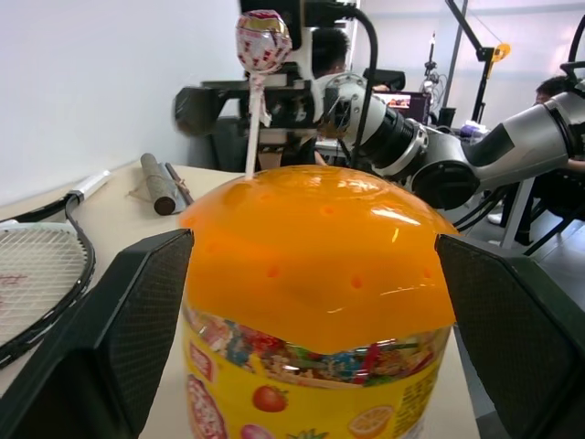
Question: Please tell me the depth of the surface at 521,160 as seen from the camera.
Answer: 347mm

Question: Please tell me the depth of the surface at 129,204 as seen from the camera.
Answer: 684mm

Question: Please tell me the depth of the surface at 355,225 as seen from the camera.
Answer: 131mm

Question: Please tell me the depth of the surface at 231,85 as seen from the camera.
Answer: 204mm

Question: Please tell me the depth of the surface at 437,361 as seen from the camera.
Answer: 140mm

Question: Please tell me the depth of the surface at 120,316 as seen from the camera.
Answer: 62mm

